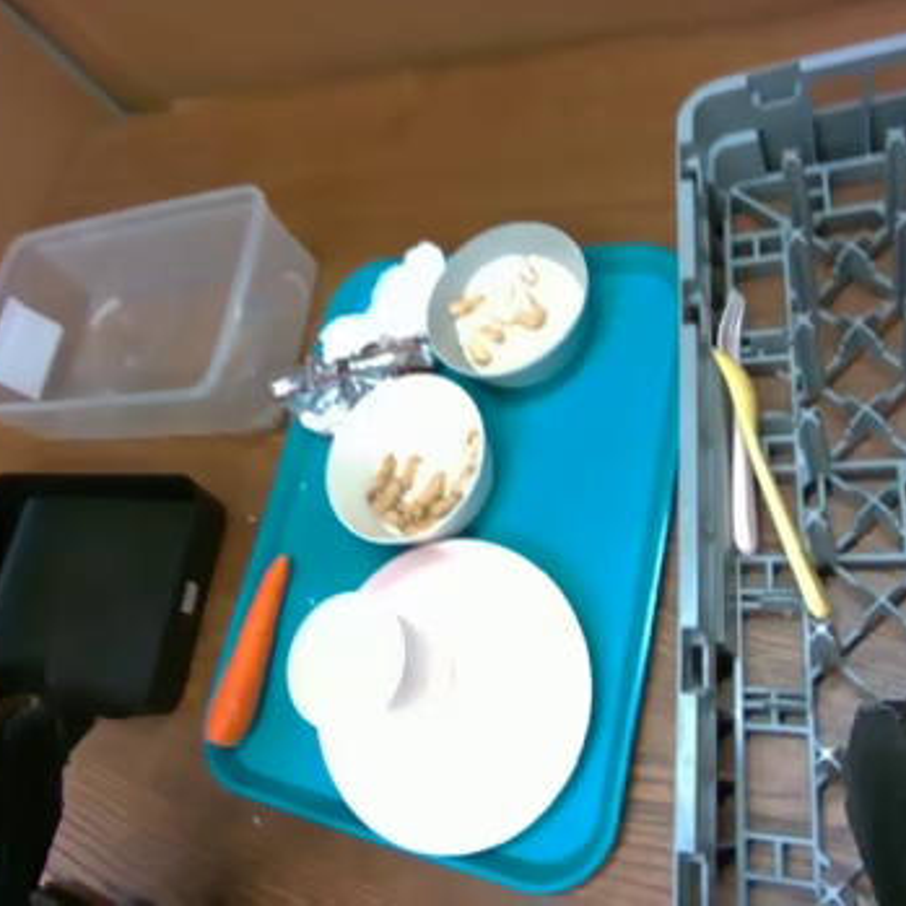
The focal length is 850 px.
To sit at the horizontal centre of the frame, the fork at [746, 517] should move left.
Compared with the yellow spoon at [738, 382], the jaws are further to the left in the image.
